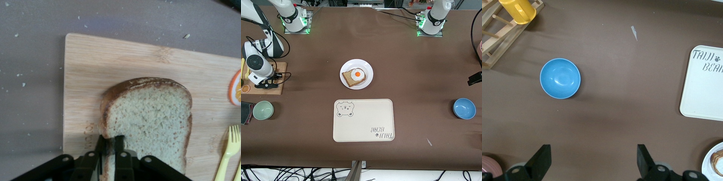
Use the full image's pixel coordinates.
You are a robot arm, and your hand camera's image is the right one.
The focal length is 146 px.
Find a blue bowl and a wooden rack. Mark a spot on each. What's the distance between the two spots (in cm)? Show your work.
Blue bowl: pixel (560, 78), depth ≈ 52.5 cm
Wooden rack: pixel (497, 41), depth ≈ 45.2 cm
Difference across the image ≈ 20.9 cm
Depth difference = 52.5 − 45.2 = 7.3 cm
Straight-line distance = √(difference across the image² + depth difference²) = √(20.9² + 7.3²) = 22.1 cm
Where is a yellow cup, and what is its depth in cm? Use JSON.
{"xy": [518, 10], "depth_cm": 40.7}
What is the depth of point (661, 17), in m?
0.513
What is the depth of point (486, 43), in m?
0.447
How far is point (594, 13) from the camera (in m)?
0.508
